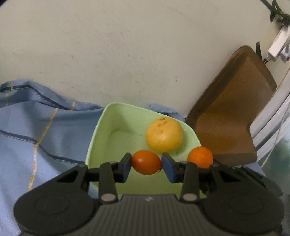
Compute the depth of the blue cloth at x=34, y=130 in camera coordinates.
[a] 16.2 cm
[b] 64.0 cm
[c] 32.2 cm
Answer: a
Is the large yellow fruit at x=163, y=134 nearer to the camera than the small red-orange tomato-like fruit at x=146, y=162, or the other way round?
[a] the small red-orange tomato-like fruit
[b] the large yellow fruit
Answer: a
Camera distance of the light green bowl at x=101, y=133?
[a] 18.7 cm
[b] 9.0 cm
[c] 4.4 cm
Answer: a
